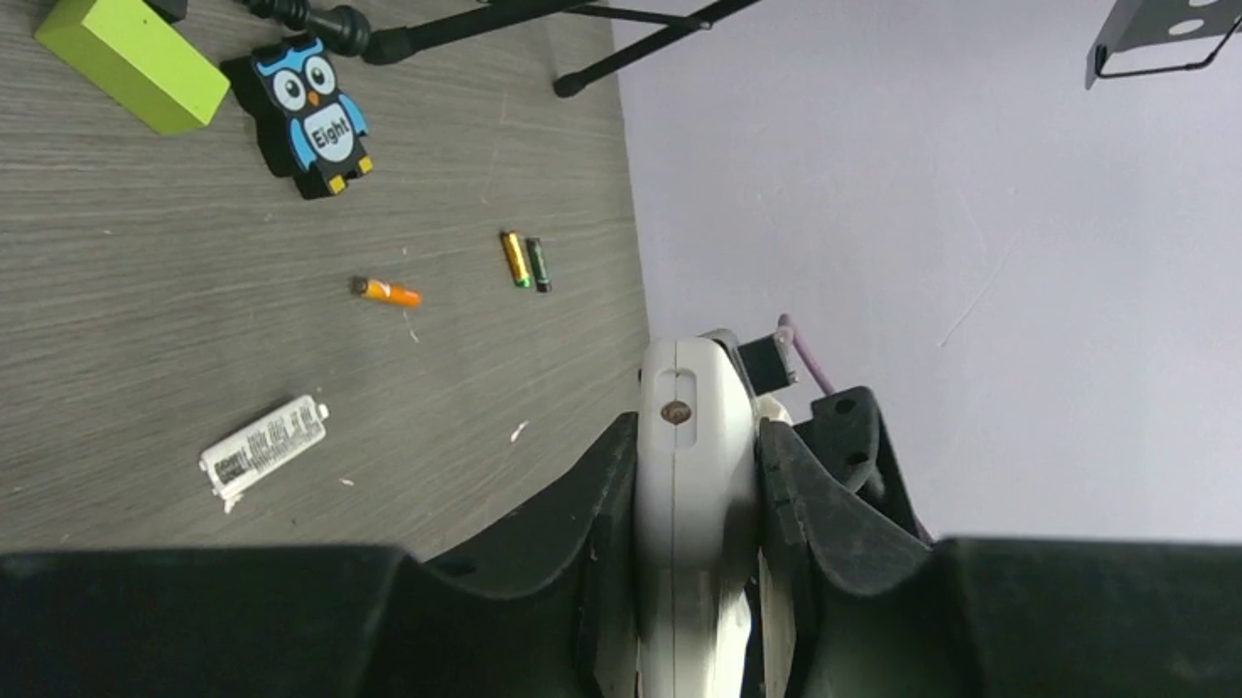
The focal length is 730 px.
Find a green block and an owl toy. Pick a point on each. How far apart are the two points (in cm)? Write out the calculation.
Green block: at (102, 32), depth ≈ 25.2 cm
Owl toy: at (291, 96), depth ≈ 33.4 cm
Offset in the image plane ≈ 2.0 cm
Depth offset = 33.4 - 25.2 = 8.2 cm
Distance = √(offset in the image plane² + depth offset²) = √(2.0² + 8.2²) = 8.4 cm
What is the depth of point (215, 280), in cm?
31.3
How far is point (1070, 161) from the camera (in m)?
0.69
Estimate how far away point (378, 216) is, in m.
0.41
